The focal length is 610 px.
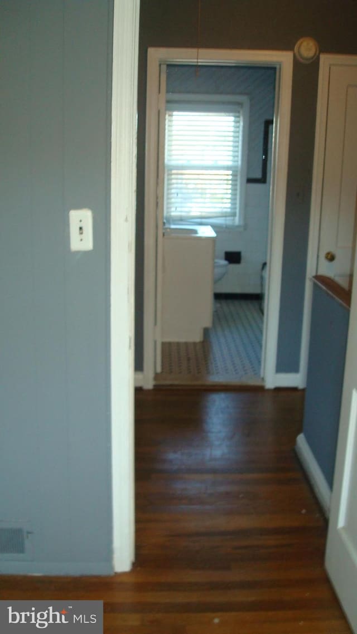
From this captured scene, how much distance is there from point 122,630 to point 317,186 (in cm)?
271

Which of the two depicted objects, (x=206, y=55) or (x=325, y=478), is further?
(x=206, y=55)

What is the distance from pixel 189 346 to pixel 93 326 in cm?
280

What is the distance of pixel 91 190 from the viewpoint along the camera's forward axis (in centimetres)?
187

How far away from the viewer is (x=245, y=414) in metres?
3.58

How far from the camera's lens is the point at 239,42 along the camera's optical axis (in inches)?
138

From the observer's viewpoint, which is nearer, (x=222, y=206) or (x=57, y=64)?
(x=57, y=64)

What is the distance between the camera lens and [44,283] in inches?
75.8

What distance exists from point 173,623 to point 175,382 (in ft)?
6.98

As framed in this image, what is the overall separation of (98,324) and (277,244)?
2.05 m

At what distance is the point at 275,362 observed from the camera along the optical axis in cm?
394

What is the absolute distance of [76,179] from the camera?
6.09ft

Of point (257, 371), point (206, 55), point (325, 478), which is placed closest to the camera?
point (325, 478)

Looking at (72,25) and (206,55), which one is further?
(206,55)

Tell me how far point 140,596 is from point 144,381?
1.94m

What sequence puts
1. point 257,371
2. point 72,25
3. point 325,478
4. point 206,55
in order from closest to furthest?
1. point 72,25
2. point 325,478
3. point 206,55
4. point 257,371

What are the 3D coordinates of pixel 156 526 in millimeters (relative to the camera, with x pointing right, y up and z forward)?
(-89, -848, 2463)

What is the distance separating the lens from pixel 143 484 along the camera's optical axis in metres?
2.77

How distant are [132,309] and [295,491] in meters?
1.31

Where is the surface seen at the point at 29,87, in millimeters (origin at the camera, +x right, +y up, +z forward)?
(-437, 676, 1792)

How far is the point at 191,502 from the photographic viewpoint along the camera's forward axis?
264cm

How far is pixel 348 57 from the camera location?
351cm

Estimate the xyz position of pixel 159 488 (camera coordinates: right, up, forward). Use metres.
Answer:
(-0.09, -0.77, 2.74)
